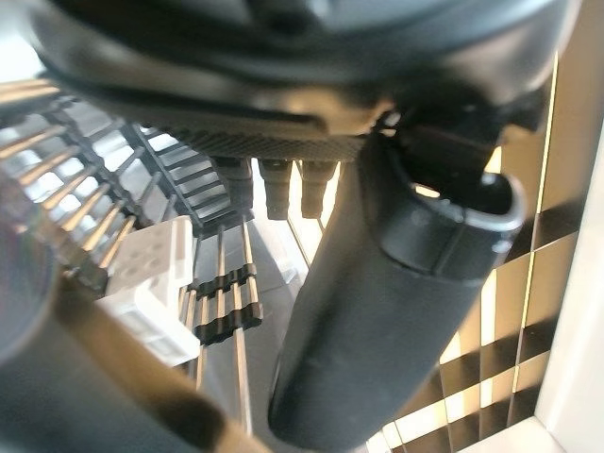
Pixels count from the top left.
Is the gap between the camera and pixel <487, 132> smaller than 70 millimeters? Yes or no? yes
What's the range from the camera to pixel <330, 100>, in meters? roughly 0.047 meters
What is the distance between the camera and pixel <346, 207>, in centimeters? roughly 5.8 centimeters
